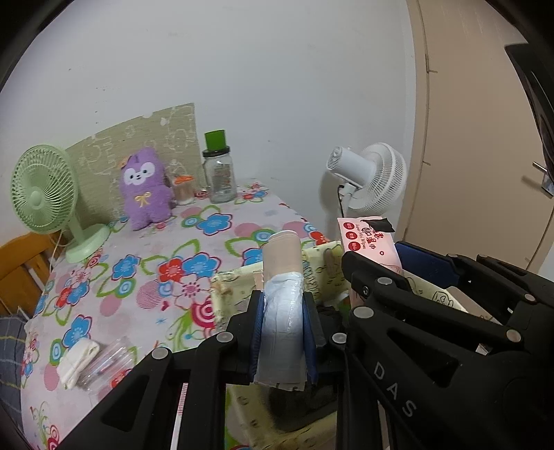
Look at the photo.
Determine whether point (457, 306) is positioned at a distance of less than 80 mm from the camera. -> No.
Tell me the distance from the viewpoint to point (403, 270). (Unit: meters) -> 0.13 m.
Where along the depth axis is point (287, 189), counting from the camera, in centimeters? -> 78 cm.
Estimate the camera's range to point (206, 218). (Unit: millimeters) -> 478 mm.
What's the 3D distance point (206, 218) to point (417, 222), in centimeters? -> 111 cm.
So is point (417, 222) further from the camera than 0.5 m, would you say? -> Yes.
